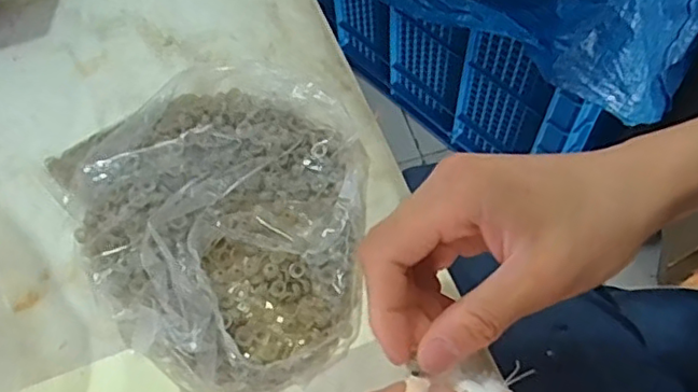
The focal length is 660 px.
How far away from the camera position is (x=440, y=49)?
1.023 metres

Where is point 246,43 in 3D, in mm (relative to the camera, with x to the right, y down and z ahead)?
(-67, -100, 440)

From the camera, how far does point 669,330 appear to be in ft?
1.521

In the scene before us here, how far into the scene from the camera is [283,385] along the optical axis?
34.0 cm

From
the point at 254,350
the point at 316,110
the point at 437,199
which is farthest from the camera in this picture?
the point at 316,110

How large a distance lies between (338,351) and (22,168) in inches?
8.87

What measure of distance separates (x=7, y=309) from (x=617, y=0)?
63.3 centimetres

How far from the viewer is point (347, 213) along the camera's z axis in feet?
1.194

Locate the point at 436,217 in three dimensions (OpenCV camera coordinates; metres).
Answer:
(0.035, 0.008, 0.259)

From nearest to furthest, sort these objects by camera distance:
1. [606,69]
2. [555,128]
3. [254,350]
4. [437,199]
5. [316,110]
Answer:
[437,199], [254,350], [316,110], [606,69], [555,128]

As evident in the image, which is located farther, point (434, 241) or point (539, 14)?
point (539, 14)

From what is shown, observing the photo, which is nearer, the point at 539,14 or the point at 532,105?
the point at 539,14

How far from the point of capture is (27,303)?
14.85 inches

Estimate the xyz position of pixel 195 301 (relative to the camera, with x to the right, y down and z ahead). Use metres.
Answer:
(-0.076, 0.052, 0.336)

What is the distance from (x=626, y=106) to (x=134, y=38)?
23.73 inches

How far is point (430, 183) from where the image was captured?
26.1 cm

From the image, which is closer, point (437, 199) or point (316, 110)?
point (437, 199)

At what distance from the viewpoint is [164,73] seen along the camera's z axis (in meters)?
0.434

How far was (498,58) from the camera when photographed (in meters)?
0.936

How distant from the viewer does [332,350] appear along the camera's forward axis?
0.345m

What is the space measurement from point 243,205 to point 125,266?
0.070 meters

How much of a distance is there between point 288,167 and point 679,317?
318mm

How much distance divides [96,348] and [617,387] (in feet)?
1.012
